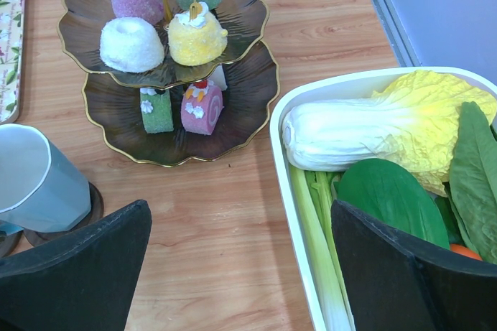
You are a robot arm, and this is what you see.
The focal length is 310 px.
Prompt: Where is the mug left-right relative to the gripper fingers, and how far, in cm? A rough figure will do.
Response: 21 cm left.

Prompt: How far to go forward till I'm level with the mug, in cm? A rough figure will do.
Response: 9 cm.

